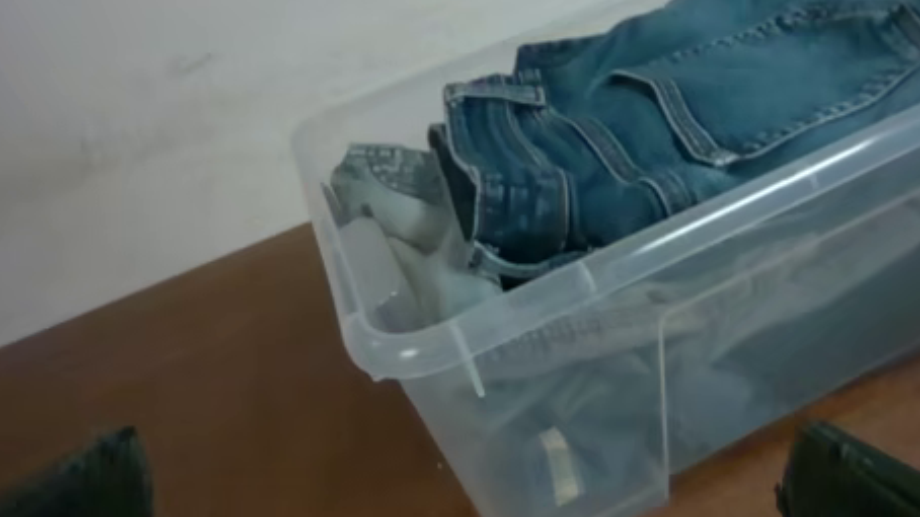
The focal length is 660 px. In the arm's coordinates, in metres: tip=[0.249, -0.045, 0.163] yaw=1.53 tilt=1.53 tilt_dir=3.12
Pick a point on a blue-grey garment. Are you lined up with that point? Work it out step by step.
Blue-grey garment: at (643, 114)
Spot straight below the gripper: below the picture
Gap right in the picture ≈ 0.073 m
Gap up in the picture ≈ 0.254 m
Picture right, in the arm's axes = (cos(yaw), sin(yaw)) = (cos(1.53), sin(1.53)) = (0.041, 0.999)
Picture up, in the arm's axes = (-sin(yaw), cos(yaw)) = (-0.999, 0.041)
Move = gap right × picture right + gap up × picture up = 0.073 × (0.041, 0.999) + 0.254 × (-0.999, 0.041) = (-0.251, 0.083) m
New position = tip + move = (0.249, -0.045) + (-0.251, 0.083) = (-0.002, 0.038) m
Length of the move = √((-0.251)² + 0.083²) = 0.264 m
Lined up (within 0.02 m)? 0.264 ≥ 0.02, so no
